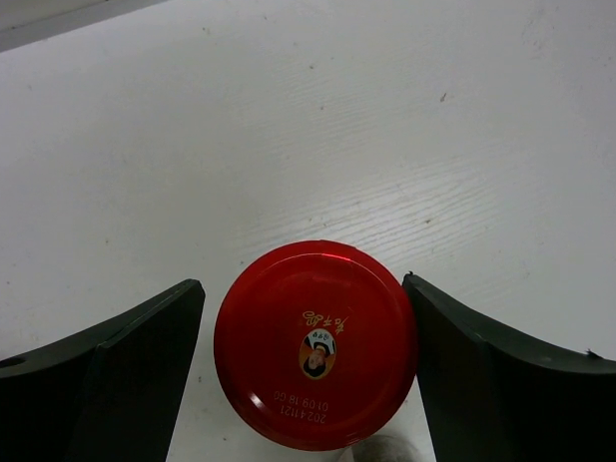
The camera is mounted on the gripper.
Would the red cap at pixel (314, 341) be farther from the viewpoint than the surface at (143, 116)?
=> No
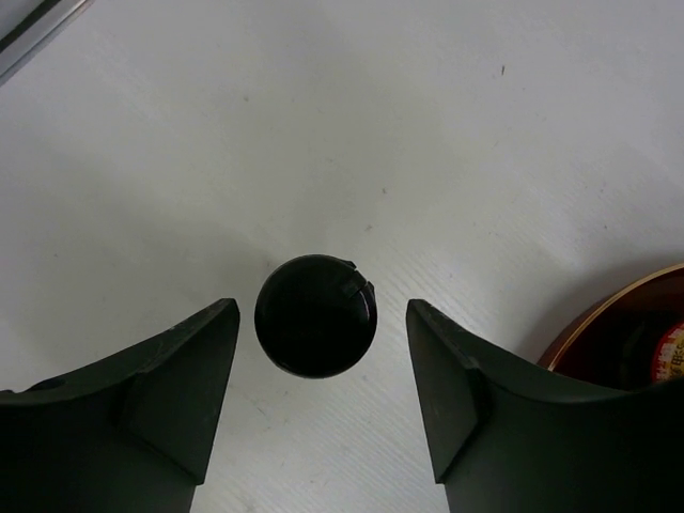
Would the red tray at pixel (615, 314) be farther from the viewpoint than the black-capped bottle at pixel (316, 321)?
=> Yes
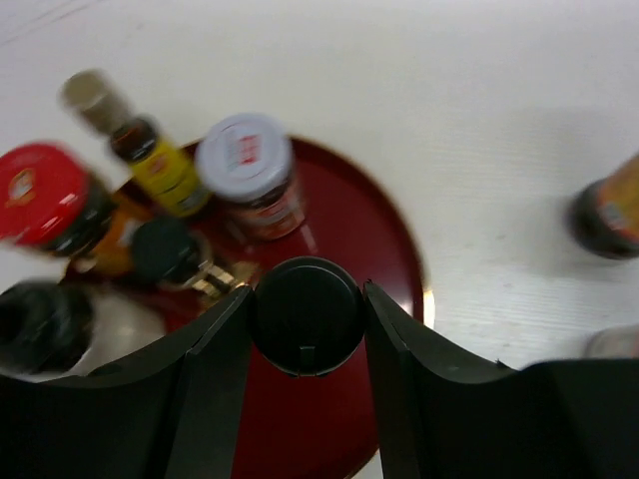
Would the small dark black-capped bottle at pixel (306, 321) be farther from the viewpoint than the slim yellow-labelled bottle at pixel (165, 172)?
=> No
